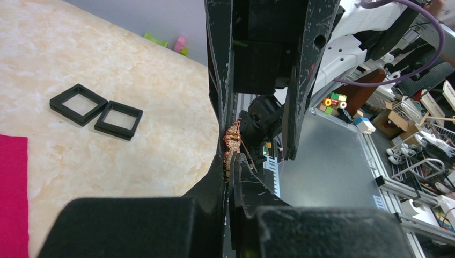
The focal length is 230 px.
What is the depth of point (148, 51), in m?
0.66
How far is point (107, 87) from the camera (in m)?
0.52
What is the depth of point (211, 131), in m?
0.57
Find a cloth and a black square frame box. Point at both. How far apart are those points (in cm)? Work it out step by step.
Cloth: at (13, 144), depth ~ 36.0 cm
Black square frame box: at (81, 119), depth ~ 42.4 cm
Offset in the image plane ~ 7.7 cm
Depth offset = 42.4 - 36.0 = 6.4 cm
Straight-line distance = sqrt(offset in the image plane**2 + depth offset**2) = sqrt(7.7**2 + 6.4**2) = 10.0 cm
